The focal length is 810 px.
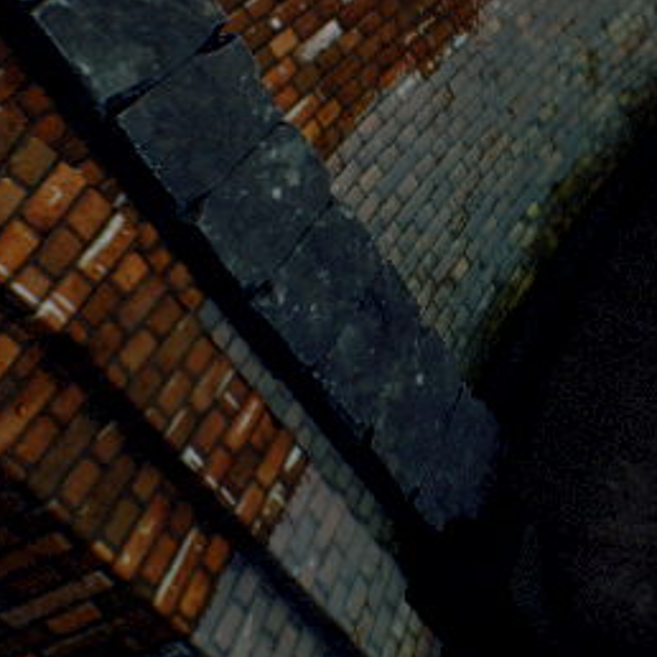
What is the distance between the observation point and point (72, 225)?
8.39 feet

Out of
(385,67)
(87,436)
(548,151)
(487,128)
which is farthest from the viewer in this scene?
(548,151)

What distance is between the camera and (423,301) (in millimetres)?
4014

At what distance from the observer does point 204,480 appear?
2.86 m

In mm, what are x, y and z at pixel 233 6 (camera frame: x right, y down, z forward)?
(-382, -1312, 3268)

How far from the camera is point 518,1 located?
14.4 feet

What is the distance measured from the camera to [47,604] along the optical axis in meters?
2.89

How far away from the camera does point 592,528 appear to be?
12.4 ft

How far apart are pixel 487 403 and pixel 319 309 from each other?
4.33ft

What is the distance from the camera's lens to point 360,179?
374 cm

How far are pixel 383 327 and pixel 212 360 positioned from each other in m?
0.83

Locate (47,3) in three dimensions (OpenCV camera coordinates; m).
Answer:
(-0.82, -0.98, 2.51)

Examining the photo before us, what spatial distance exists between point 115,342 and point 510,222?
2.53 m

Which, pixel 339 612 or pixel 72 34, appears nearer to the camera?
pixel 72 34

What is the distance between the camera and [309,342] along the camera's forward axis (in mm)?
3177

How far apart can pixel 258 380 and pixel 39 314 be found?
957 millimetres

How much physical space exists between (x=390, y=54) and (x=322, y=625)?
2.48 meters

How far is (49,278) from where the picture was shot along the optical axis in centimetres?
250

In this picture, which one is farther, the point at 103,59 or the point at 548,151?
the point at 548,151

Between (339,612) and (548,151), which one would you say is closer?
(339,612)

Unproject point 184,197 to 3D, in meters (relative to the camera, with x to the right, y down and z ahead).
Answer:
(-0.46, -0.45, 2.82)

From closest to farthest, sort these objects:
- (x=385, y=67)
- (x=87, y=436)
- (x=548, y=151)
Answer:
(x=87, y=436)
(x=385, y=67)
(x=548, y=151)

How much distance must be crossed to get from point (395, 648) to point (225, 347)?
1364mm
